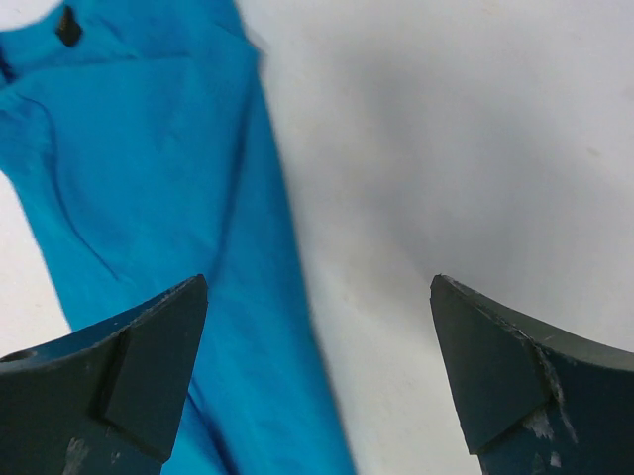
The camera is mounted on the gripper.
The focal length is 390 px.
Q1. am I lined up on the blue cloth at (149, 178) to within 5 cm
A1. no

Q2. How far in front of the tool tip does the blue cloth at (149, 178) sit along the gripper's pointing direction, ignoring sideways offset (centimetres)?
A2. roughly 8.9 cm

